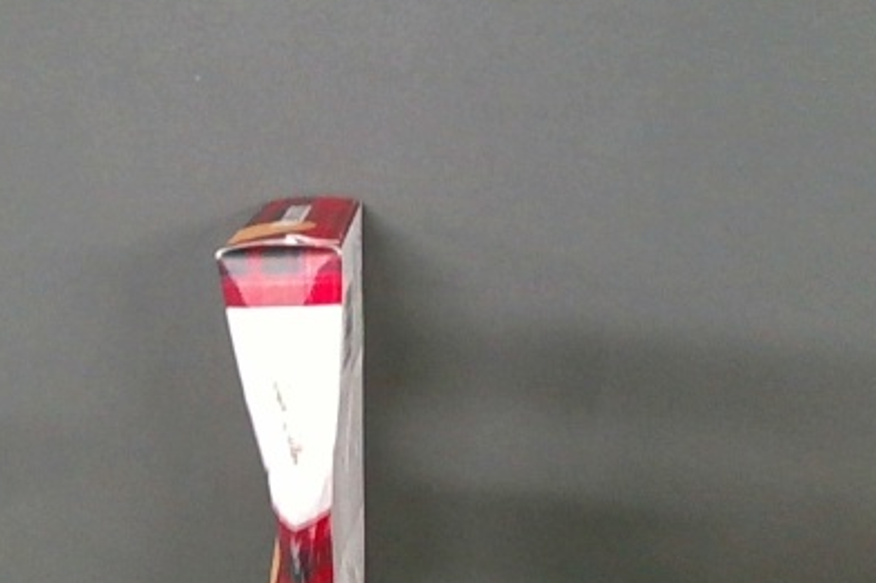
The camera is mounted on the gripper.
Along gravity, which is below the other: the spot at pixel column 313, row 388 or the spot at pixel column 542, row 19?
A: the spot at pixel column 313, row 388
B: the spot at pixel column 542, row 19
B
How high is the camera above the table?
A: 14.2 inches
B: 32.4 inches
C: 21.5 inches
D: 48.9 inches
A
